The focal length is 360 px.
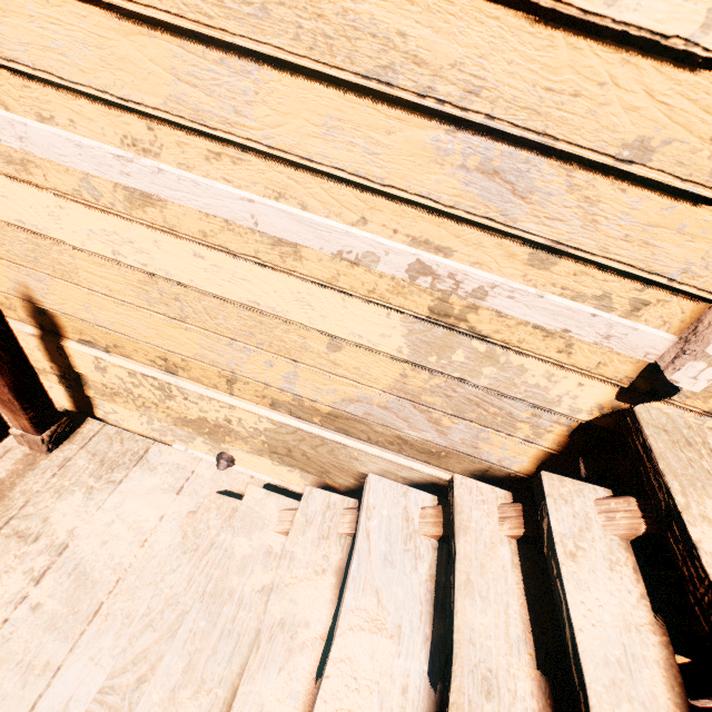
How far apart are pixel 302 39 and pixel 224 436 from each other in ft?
6.08

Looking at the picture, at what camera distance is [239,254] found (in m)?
1.25

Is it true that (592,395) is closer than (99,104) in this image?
No

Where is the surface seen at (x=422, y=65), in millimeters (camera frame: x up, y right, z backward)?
(664, 151, -813)

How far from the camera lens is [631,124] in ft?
2.60

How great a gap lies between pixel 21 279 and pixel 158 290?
0.74 metres

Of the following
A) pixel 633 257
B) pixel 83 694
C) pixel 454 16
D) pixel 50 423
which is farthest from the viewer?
pixel 50 423

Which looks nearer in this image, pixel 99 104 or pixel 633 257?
pixel 633 257

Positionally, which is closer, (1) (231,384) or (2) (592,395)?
(2) (592,395)

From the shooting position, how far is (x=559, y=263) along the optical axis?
40.4 inches

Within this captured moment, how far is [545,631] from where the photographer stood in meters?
0.97

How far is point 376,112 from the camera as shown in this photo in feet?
2.96

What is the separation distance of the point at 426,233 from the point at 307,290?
471mm

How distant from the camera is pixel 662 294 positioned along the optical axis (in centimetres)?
101

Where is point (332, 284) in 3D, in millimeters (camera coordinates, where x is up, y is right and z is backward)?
(249, -83, -1235)

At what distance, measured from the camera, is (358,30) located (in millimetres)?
803

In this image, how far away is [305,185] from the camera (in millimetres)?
1057

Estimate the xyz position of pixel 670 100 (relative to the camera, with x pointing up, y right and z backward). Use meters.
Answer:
(0.54, 0.67, -0.76)

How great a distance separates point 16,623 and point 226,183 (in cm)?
202

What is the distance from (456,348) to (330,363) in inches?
20.2

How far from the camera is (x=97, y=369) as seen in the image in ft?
6.35

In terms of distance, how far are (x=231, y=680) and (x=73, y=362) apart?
1709 millimetres

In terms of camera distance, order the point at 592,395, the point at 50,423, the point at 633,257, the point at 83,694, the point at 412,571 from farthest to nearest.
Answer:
1. the point at 50,423
2. the point at 83,694
3. the point at 592,395
4. the point at 412,571
5. the point at 633,257
